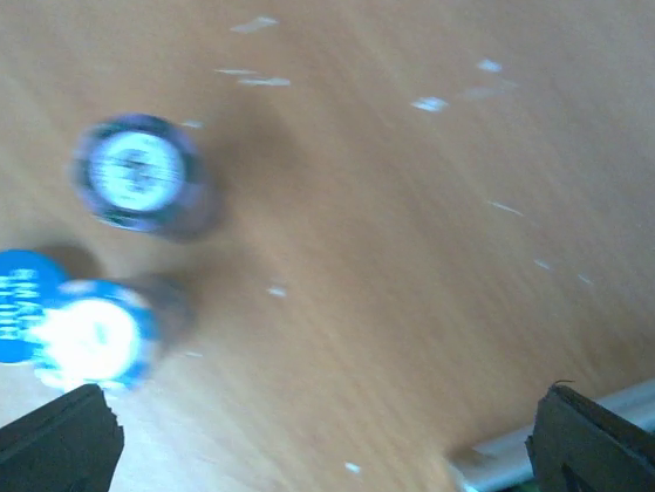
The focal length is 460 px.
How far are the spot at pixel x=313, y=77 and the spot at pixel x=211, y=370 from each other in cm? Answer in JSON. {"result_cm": 15.3}
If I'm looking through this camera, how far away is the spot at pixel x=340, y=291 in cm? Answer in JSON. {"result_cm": 22.6}
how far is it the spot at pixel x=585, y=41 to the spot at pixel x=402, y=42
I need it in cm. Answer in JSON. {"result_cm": 10.0}
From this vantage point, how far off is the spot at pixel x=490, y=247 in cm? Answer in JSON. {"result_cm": 23.5}
